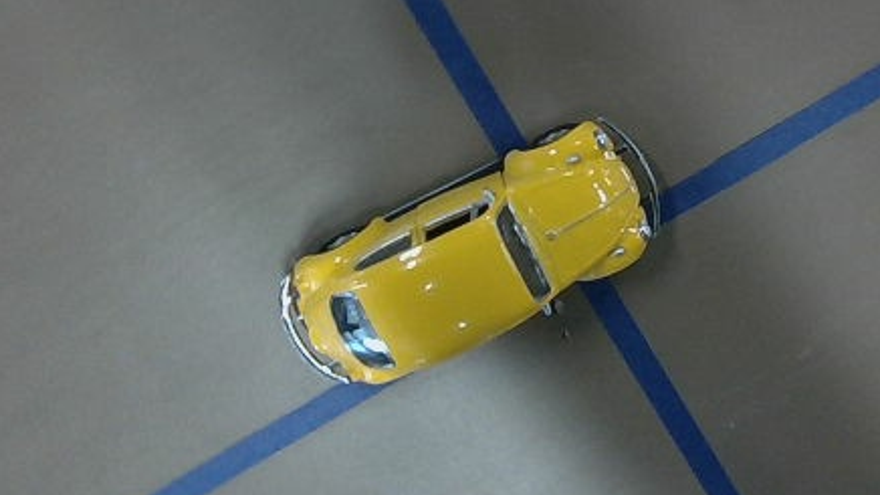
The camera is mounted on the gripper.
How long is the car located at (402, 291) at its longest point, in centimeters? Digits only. 13.3
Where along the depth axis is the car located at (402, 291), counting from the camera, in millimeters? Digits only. 276
